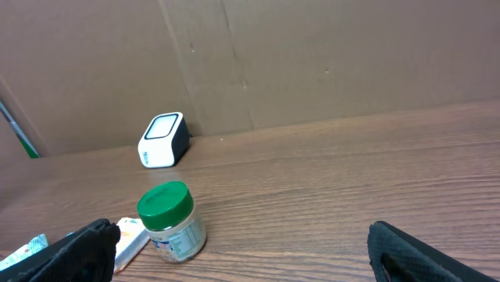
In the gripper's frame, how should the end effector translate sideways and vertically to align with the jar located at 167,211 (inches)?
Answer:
Left by 3.7 in, down by 4.9 in
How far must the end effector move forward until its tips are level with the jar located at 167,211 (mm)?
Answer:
Approx. 158 mm
